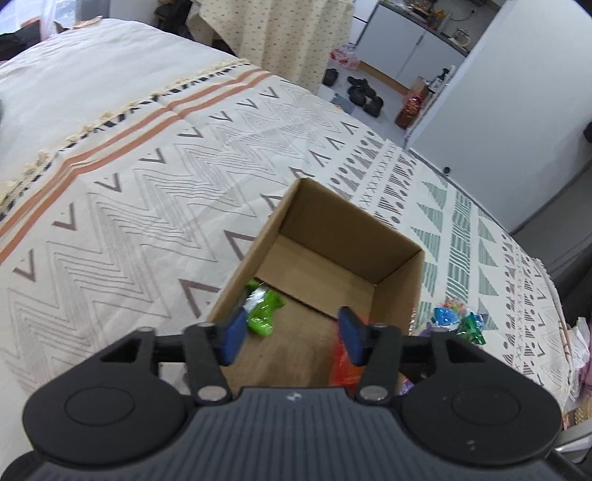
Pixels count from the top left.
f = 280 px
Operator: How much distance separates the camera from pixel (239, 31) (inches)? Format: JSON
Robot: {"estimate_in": 23.4}
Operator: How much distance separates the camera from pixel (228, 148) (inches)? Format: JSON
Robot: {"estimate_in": 15.9}
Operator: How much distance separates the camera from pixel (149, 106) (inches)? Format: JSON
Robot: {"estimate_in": 15.8}
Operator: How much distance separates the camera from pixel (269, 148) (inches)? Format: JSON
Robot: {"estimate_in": 17.0}
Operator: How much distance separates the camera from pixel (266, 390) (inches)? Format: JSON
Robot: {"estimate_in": 2.4}
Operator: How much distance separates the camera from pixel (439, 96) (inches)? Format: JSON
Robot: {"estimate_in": 49.3}
